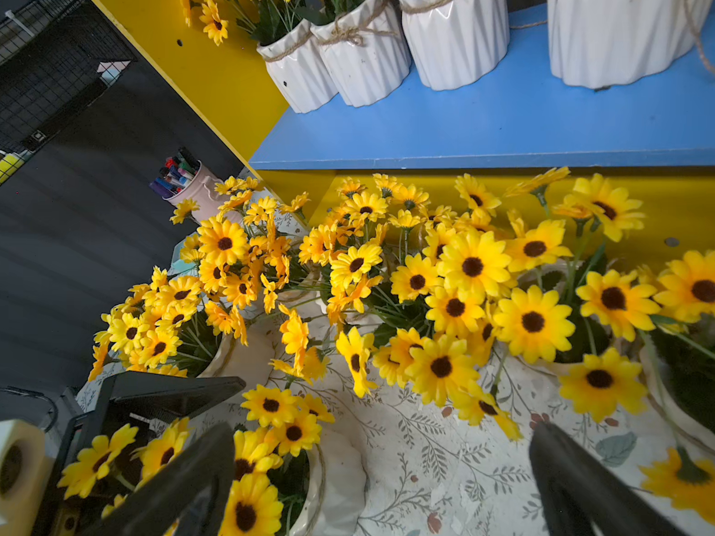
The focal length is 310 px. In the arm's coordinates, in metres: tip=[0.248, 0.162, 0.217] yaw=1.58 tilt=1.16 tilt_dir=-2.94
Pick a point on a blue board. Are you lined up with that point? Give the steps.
Blue board: at (680, 118)
Going straight down, the gripper lands at: (491, 490)
Offset right in the picture ≈ 0.163 m
Offset up in the picture ≈ 0.162 m
Picture right, in the arm's axes = (cos(yaw), sin(yaw)) = (cos(1.58), sin(1.58)) = (-0.009, 1.000)
Picture up, in the arm's axes = (-sin(yaw), cos(yaw)) = (-1.000, -0.009)
Move = offset right × picture right + offset up × picture up = 0.163 × (-0.009, 1.000) + 0.162 × (-1.000, -0.009) = (-0.163, 0.162) m
Goal = tip + move = (0.248, 0.162) + (-0.163, 0.162) = (0.085, 0.324) m
Length of the move = √((-0.163)² + 0.162²) = 0.230 m
Lined up (within 0.02 m)? 0.230 ≥ 0.02, so no
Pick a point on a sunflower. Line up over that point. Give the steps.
Sunflower: at (711, 284)
Going straight down, the gripper lands at: (491, 490)
Offset right in the picture ≈ 0.136 m
Offset up in the picture ≈ 0.067 m
Picture right, in the arm's axes = (cos(yaw), sin(yaw)) = (cos(1.58), sin(1.58)) = (-0.009, 1.000)
Picture up, in the arm's axes = (-sin(yaw), cos(yaw)) = (-1.000, -0.009)
Move = offset right × picture right + offset up × picture up = 0.136 × (-0.009, 1.000) + 0.067 × (-1.000, -0.009) = (-0.068, 0.135) m
Goal = tip + move = (0.248, 0.162) + (-0.068, 0.135) = (0.180, 0.297) m
Length of the move = √((-0.068)² + 0.135²) = 0.151 m
Already lined up (within 0.02 m)? 0.151 ≥ 0.02, so no
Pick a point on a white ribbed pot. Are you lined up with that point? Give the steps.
White ribbed pot: at (614, 40)
Going straight down, the gripper lands at: (491, 490)
Offset right in the picture ≈ 0.144 m
Offset up in the picture ≈ 0.210 m
Picture right, in the arm's axes = (cos(yaw), sin(yaw)) = (cos(1.58), sin(1.58)) = (-0.009, 1.000)
Picture up, in the arm's axes = (-sin(yaw), cos(yaw)) = (-1.000, -0.009)
Move = offset right × picture right + offset up × picture up = 0.144 × (-0.009, 1.000) + 0.210 × (-1.000, -0.009) = (-0.211, 0.142) m
Goal = tip + move = (0.248, 0.162) + (-0.211, 0.142) = (0.037, 0.304) m
Length of the move = √((-0.211)² + 0.142²) = 0.254 m
Lined up (within 0.02 m)? 0.254 ≥ 0.02, so no
